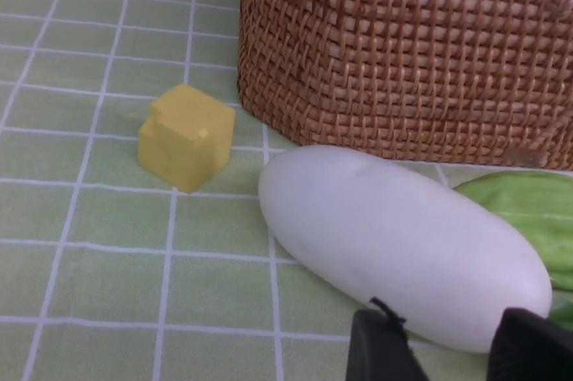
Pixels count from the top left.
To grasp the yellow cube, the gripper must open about five centimetres.
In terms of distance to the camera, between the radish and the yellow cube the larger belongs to the yellow cube.
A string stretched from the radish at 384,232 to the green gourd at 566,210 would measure eight centimetres.
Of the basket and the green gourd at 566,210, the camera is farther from the basket.
